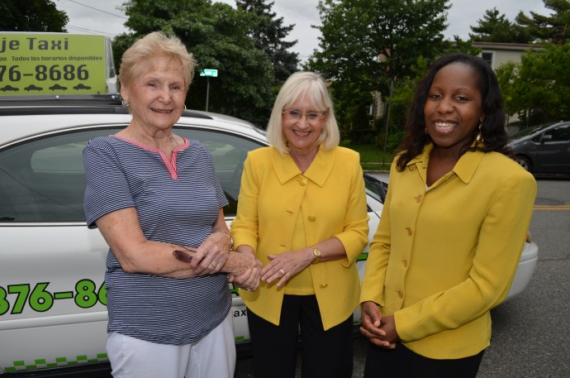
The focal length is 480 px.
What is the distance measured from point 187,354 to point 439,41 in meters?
23.4

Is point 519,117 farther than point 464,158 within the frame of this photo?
Yes

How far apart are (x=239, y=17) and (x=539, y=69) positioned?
12.8 metres

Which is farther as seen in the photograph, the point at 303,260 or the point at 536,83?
the point at 536,83

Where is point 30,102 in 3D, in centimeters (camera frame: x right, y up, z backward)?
(-144, 49, -270)

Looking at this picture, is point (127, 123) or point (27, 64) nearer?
point (127, 123)

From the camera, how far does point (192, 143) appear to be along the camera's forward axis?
1887mm

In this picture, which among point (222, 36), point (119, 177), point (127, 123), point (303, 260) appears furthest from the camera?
point (222, 36)

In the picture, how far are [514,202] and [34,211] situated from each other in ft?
7.46

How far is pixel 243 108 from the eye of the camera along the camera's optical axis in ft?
75.7

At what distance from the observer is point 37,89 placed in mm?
3371

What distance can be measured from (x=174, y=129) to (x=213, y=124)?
22 cm

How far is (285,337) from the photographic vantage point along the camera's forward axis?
218 centimetres

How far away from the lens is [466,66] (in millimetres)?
1614

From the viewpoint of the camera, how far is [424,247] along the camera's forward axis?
1.68m

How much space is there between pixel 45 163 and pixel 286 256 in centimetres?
155

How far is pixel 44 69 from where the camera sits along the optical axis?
3404mm

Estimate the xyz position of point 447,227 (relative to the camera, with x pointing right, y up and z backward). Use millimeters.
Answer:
(546, -131, -1606)

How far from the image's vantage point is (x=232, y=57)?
21375mm

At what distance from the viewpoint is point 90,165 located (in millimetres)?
1560

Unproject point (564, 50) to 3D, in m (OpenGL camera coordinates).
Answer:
(10.52, 5.22, -17.97)

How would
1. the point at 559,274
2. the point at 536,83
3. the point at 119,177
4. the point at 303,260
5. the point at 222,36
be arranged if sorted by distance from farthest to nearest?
the point at 222,36 → the point at 536,83 → the point at 559,274 → the point at 303,260 → the point at 119,177

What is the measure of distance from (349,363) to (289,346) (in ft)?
1.00
